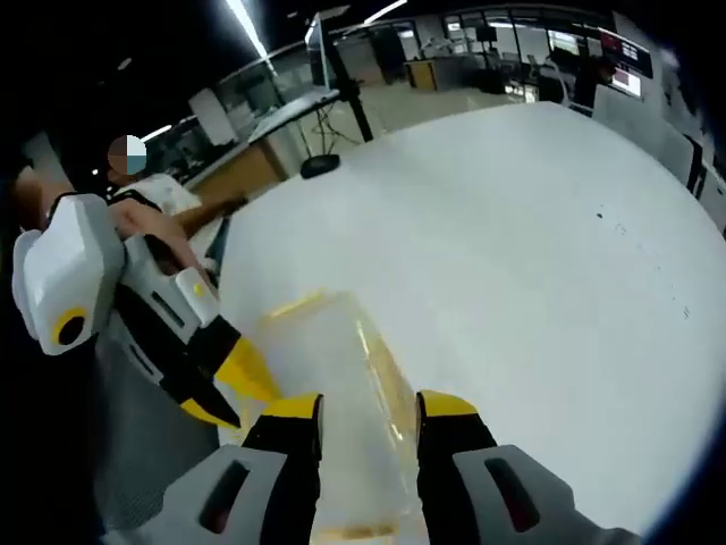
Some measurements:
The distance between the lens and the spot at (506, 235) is 25.2 centimeters.
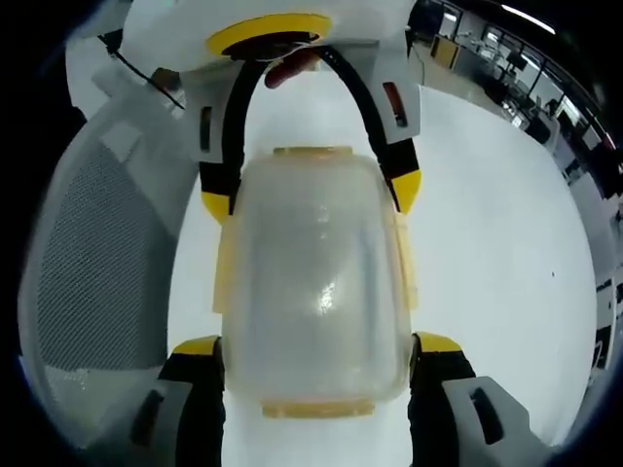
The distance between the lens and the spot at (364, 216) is 16.0 centimeters.
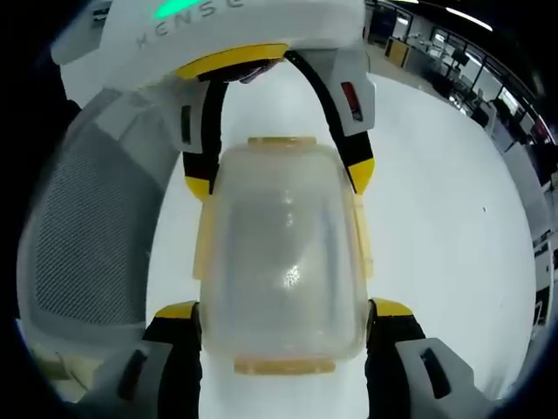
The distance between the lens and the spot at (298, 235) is 15.5 centimeters.
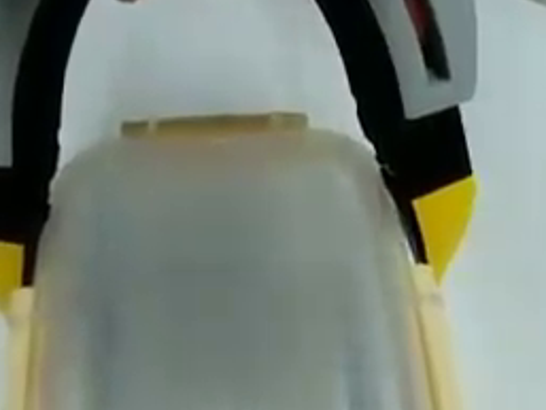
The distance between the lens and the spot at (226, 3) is 34.9 centimeters.
